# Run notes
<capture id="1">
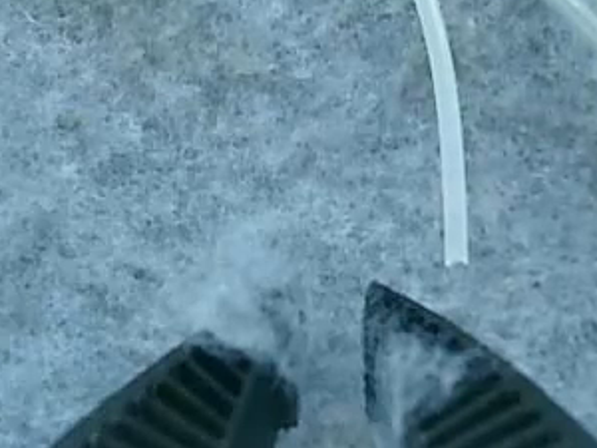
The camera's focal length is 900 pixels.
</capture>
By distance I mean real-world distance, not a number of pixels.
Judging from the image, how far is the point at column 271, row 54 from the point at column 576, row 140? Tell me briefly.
Approximately 0.046 m.
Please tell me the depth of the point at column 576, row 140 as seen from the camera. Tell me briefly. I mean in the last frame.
About 0.129 m from the camera.
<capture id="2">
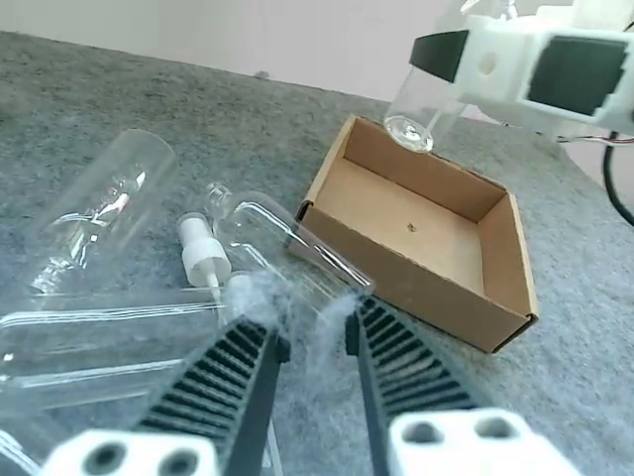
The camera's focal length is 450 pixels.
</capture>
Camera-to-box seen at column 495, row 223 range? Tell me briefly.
0.376 m.
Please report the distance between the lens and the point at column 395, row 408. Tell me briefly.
Maybe 0.089 m.
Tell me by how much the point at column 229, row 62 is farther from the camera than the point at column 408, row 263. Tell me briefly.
0.168 m, approximately.
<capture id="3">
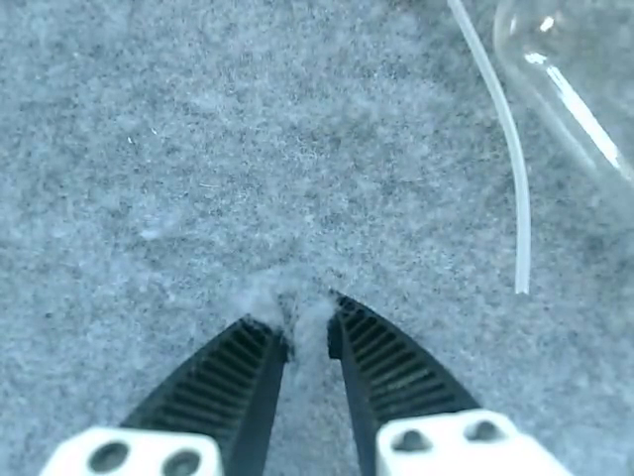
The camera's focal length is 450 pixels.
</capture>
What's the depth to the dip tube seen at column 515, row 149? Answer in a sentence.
I'd say 0.128 m.
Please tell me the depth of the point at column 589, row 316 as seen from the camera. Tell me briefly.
Somewhere near 0.123 m.
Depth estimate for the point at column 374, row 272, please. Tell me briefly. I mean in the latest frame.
0.133 m or so.
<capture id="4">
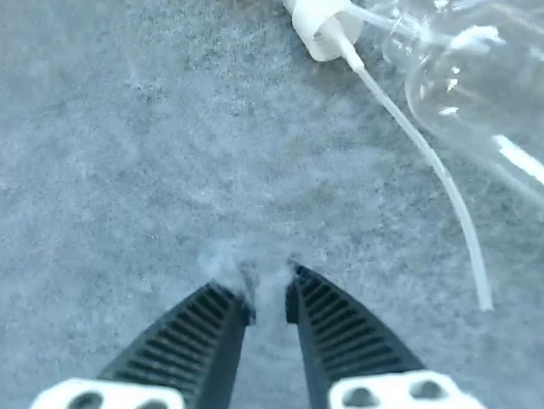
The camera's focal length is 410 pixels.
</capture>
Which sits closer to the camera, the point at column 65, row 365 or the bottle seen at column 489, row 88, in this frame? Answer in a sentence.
The bottle seen at column 489, row 88 is in front.
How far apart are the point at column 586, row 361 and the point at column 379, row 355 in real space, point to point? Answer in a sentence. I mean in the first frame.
It comes to 0.035 m.
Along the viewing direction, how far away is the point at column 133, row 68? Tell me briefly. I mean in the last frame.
Maybe 0.193 m.
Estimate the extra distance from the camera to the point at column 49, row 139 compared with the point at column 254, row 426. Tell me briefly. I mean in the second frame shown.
Around 0.184 m, I think.
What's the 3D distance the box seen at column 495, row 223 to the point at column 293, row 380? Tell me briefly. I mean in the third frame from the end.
Just about 0.238 m.
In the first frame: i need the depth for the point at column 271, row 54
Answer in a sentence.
I'd say 0.134 m.
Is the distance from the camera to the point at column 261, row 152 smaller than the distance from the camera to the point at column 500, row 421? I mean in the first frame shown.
no
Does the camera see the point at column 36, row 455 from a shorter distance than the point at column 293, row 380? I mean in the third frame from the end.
yes
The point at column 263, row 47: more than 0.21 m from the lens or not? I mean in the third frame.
no
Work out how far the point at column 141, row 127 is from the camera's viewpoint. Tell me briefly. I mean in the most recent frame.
Estimated at 0.184 m.
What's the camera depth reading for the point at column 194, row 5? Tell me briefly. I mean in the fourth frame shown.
Around 0.189 m.
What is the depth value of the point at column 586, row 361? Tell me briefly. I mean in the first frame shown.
0.128 m.
